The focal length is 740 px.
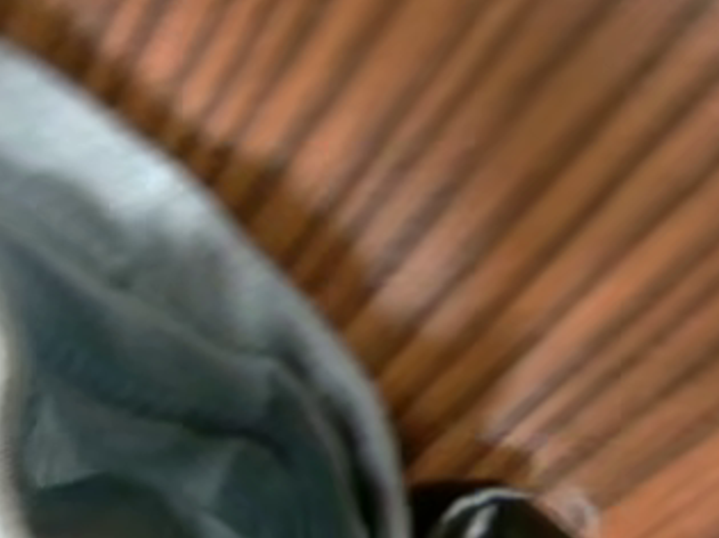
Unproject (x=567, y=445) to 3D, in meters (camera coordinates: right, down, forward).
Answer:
(0.030, 0.026, 0.110)

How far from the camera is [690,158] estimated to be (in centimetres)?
8.5

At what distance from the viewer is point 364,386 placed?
0.327ft

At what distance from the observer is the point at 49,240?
8.5 cm

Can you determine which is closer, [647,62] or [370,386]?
[647,62]

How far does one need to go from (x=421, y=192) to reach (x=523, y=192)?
0.012 meters

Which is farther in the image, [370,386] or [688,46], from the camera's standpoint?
[370,386]

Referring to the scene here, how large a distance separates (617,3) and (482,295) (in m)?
0.037

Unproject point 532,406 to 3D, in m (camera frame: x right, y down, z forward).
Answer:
(0.024, 0.019, 0.105)

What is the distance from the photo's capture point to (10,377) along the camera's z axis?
90 millimetres

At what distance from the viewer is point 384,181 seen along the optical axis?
0.085 meters

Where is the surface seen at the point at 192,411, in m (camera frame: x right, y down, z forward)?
(-0.022, 0.019, 0.098)

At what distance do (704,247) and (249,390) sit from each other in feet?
0.194

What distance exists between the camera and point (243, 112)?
0.263 ft

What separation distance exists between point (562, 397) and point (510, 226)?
3.0cm

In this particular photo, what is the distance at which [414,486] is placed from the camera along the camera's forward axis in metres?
0.114

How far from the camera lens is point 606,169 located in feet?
0.279

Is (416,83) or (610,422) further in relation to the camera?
(610,422)

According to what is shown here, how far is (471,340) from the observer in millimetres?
99

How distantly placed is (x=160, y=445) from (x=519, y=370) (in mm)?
49
